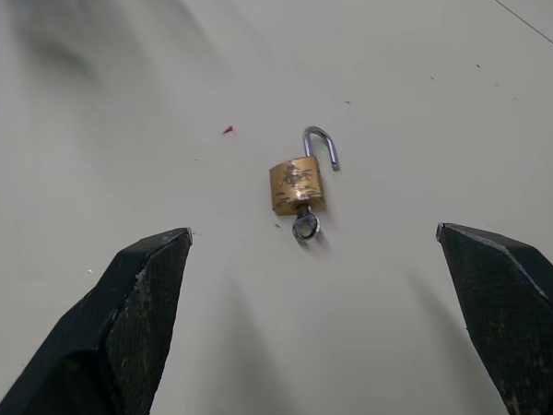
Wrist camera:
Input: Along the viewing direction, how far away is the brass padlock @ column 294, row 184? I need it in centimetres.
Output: Approx. 16.0 cm.
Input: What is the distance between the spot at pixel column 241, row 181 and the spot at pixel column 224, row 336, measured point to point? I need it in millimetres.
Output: Approx. 73 mm.
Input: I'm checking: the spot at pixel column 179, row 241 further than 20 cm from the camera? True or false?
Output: False.
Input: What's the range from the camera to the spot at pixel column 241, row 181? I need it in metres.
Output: Approx. 0.174 m.
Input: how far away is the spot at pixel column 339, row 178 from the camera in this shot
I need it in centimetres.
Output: Approx. 17.4 cm.
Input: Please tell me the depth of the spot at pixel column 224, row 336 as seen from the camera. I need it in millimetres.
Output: Approx. 131 mm.
